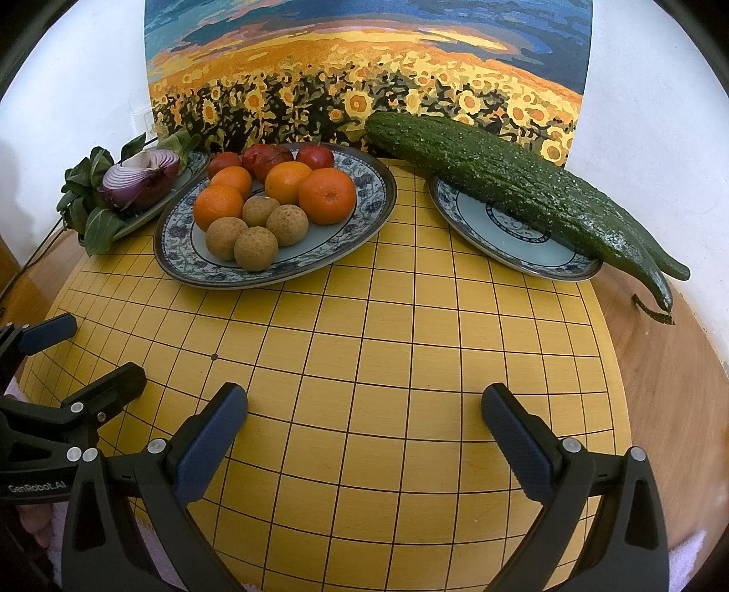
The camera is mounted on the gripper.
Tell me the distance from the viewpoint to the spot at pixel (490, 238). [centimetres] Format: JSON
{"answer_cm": 16.7}
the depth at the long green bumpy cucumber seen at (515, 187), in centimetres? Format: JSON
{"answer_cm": 14.9}
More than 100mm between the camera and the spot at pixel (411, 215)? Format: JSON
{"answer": true}
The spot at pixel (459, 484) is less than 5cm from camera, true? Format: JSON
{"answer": false}
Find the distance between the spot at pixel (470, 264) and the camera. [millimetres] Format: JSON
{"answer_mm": 160}
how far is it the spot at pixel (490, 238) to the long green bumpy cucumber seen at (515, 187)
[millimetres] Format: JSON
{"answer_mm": 39}
